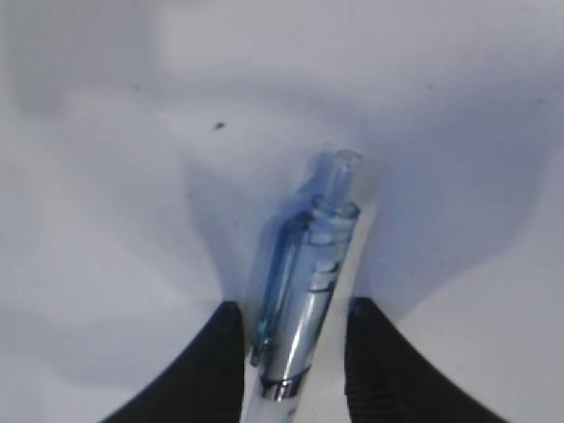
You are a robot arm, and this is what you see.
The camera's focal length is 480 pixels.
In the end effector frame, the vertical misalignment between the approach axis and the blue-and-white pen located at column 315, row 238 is 2.7 cm up.
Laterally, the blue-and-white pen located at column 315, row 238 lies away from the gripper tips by 0.5 cm to the right.
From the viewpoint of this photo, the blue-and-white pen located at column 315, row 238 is 10.0 cm away.
